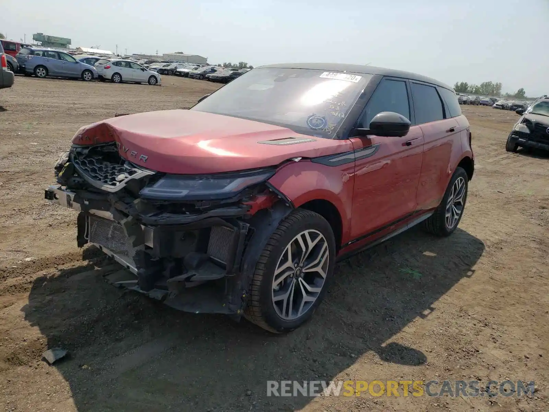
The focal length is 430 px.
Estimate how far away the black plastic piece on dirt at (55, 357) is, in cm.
268.9
